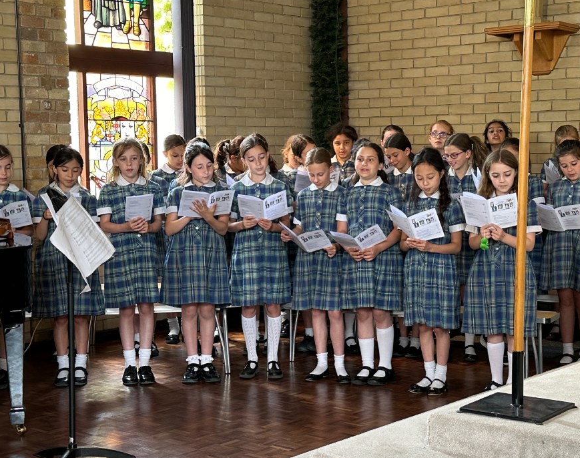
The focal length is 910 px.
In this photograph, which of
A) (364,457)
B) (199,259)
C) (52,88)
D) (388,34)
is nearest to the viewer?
(364,457)

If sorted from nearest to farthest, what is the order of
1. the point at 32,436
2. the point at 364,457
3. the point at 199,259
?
the point at 364,457 < the point at 32,436 < the point at 199,259

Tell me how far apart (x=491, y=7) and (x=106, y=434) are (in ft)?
17.2

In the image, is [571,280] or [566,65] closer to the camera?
[571,280]

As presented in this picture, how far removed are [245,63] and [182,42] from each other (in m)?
0.70

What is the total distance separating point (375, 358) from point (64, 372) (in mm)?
2122

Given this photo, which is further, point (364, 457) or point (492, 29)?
point (492, 29)

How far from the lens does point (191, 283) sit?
5.61 m

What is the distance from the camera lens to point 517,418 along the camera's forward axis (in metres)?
3.28

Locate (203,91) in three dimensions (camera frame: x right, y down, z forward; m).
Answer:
(-0.76, -1.21, 8.09)

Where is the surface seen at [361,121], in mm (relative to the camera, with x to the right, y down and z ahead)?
(701, -1050, 8959)

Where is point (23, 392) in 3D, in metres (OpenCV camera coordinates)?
(-1.48, 0.91, 5.12)

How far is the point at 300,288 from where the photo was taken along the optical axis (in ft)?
18.7

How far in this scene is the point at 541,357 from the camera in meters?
5.39

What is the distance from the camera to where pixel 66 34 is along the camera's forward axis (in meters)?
6.89

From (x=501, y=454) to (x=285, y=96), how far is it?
19.8ft

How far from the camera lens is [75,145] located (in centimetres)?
744

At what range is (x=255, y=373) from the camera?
19.2ft

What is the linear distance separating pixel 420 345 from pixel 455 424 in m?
2.73

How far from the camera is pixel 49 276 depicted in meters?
5.61

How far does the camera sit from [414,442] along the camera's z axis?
137 inches

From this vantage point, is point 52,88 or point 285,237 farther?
point 52,88

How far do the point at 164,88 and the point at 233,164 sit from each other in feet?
5.25
